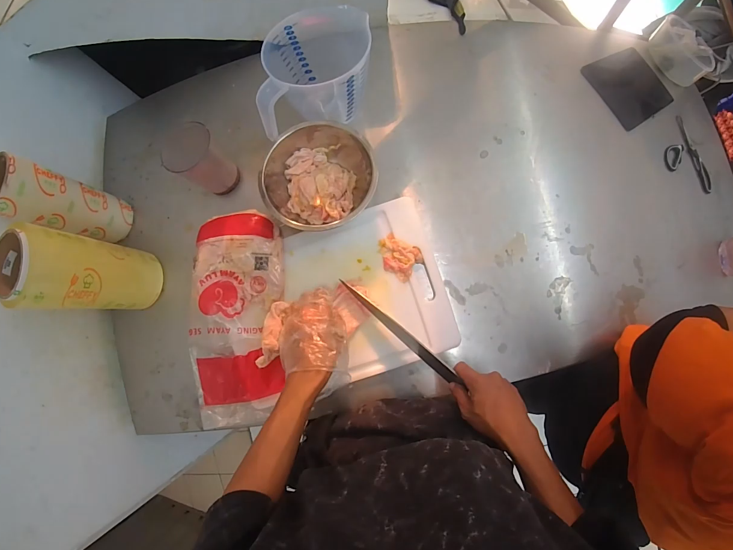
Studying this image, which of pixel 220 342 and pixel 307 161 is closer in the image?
pixel 220 342

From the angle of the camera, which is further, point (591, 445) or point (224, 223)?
point (224, 223)

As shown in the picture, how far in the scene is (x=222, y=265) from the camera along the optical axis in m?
0.54

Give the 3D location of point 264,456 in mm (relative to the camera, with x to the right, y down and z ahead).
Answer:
(-115, 206, 371)

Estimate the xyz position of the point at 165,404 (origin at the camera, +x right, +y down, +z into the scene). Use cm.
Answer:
(-36.7, 23.2, 57.0)

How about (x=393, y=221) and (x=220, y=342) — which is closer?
(x=220, y=342)

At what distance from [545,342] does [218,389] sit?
545mm

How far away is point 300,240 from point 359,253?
96 mm

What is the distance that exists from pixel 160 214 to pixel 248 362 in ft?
1.07

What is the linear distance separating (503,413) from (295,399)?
0.850 ft

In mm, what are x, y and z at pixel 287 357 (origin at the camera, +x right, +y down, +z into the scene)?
(-106, 110, 478)

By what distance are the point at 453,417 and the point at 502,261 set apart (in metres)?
0.27

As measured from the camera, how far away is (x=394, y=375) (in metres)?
0.56

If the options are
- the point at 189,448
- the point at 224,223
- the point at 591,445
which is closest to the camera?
the point at 591,445

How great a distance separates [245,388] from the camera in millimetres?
544

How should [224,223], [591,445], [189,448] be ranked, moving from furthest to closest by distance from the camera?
1. [189,448]
2. [224,223]
3. [591,445]

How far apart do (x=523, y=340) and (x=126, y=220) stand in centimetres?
74.4

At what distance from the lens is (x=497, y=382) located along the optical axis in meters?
0.44

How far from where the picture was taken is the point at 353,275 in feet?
1.86

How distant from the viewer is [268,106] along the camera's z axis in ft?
1.50

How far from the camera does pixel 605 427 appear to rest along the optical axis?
1.371 ft

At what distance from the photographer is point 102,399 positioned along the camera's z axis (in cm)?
51.5

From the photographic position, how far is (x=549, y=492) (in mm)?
342
